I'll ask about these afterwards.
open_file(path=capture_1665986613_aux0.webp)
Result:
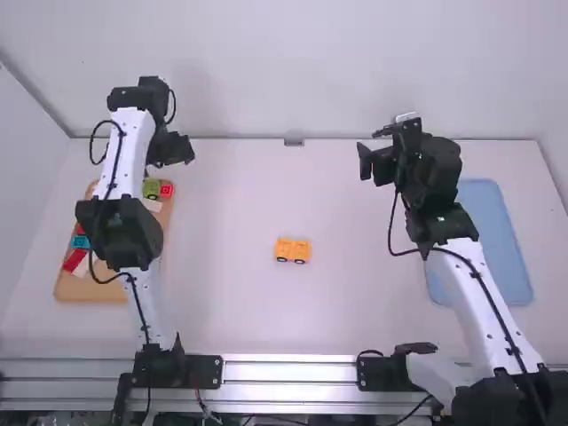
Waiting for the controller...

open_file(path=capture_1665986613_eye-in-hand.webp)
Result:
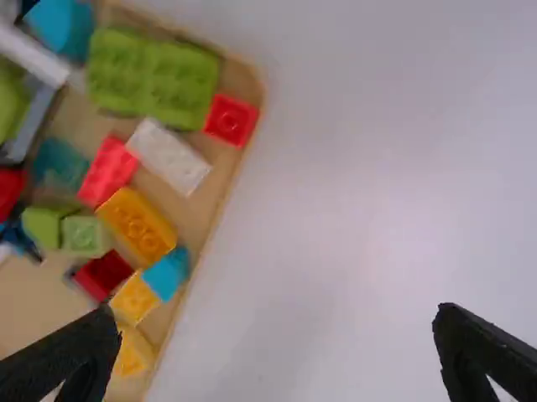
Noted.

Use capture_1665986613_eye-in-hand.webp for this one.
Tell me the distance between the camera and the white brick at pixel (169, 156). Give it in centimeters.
Roughly 26 cm
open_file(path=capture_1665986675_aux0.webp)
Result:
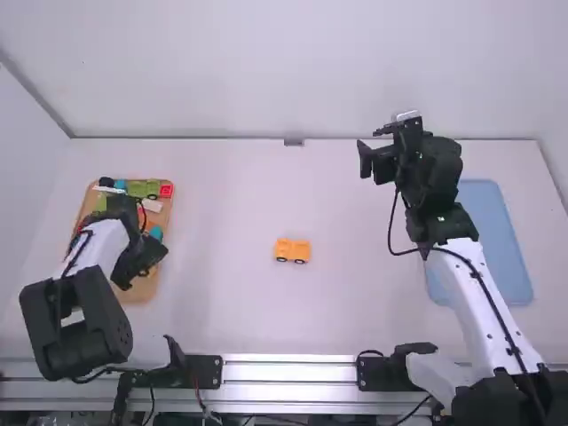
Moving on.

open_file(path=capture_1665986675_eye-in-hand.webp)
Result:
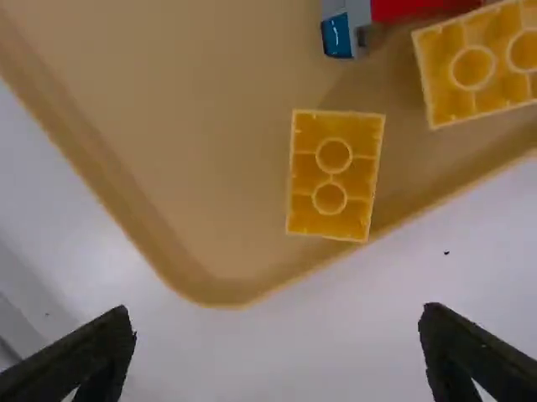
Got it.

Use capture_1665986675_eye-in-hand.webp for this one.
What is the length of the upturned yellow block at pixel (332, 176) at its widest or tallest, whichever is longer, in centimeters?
Roughly 5 cm
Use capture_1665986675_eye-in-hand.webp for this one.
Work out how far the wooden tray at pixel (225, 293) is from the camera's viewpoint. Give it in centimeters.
Roughly 17 cm
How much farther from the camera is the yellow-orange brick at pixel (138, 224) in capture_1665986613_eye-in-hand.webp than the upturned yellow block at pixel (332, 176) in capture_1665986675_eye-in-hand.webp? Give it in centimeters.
14 cm
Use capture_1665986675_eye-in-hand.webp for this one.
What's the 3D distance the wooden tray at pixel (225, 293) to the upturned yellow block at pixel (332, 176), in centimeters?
Roughly 9 cm
